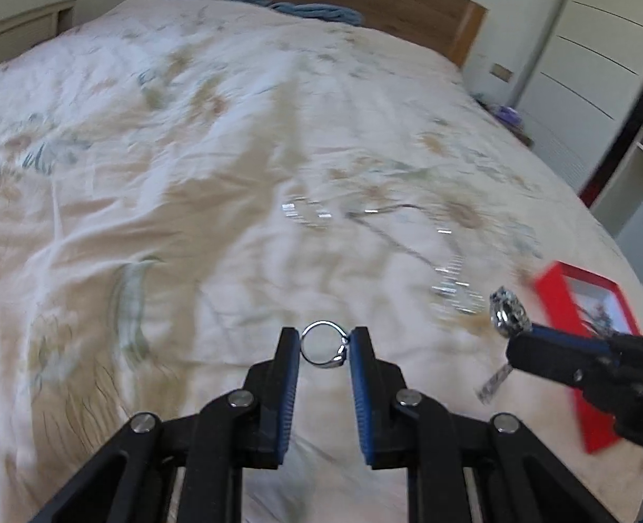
(1) Work out how far the point at (x=343, y=467) is from the camera's viewpoint.
[a] 5.9 inches
[b] 2.8 inches
Solution: [a] 5.9 inches
(2) Nearer to camera: the point at (x=476, y=385), or the point at (x=271, y=449)?
[a] the point at (x=271, y=449)
[b] the point at (x=476, y=385)
Solution: [a] the point at (x=271, y=449)
(3) How far away does the point at (x=142, y=78) sit from the point where this was shot?
[a] 1.7 inches
[b] 7.0 inches
[c] 3.4 inches
[d] 14.3 inches
Solution: [d] 14.3 inches
(4) Tell me by how much the point at (x=582, y=127) is farther from the camera than the point at (x=555, y=247).
[a] 49.8 inches
[b] 31.5 inches
Solution: [b] 31.5 inches
(5) Work out how far the point at (x=411, y=63) is from the camera's viewpoint.
[a] 88.5 inches
[b] 10.4 inches
[c] 43.3 inches
[d] 21.2 inches
Solution: [c] 43.3 inches
